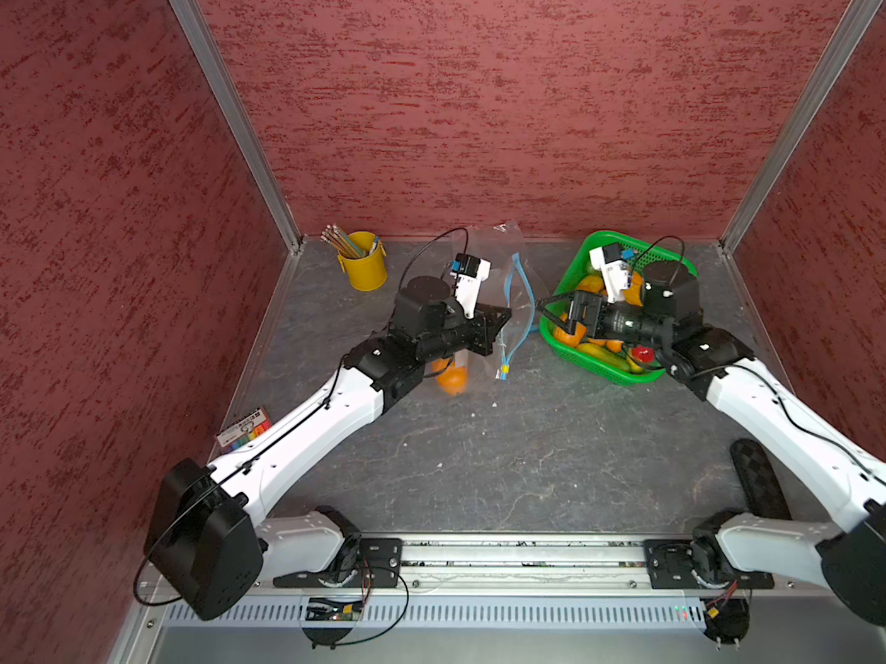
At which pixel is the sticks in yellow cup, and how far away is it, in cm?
(331, 233), 99.8 cm
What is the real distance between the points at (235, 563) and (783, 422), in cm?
55.0
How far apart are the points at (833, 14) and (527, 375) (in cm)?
89.5
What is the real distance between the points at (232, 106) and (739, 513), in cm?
117.8
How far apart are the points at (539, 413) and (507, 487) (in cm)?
15.7
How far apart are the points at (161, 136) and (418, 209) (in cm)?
55.4
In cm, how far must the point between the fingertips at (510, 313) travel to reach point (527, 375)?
26.9
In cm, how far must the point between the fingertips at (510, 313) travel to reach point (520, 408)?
27.2
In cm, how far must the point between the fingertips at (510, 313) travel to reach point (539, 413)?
28.1
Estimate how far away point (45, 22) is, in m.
0.57
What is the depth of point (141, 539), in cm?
73.4
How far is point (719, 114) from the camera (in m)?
0.98
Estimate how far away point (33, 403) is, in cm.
56.0
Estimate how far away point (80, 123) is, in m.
0.62
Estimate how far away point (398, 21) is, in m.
0.83
